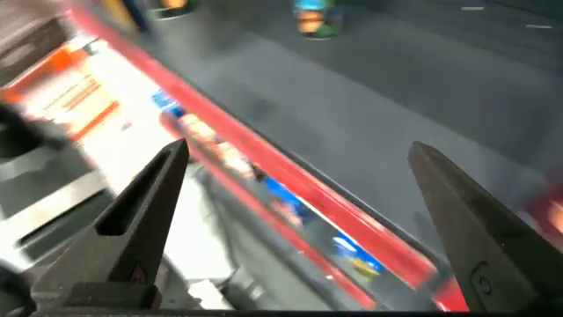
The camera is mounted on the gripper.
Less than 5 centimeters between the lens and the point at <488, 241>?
No.
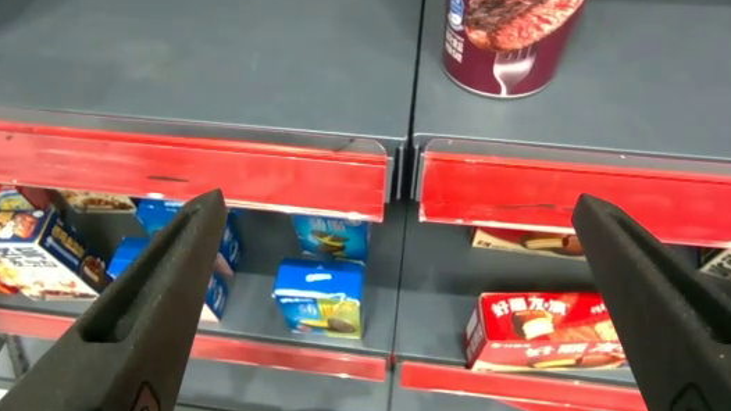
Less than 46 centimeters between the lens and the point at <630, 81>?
Yes.
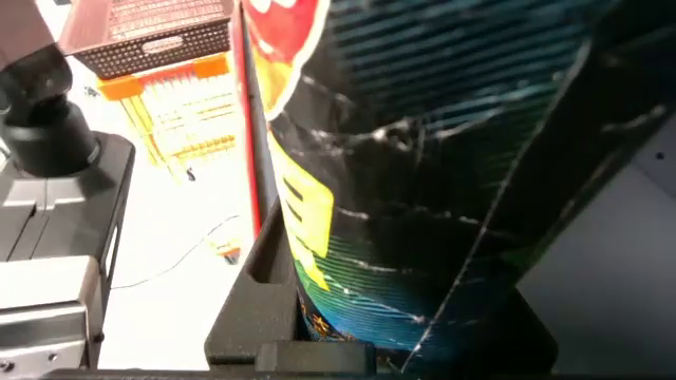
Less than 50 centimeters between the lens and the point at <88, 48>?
No.
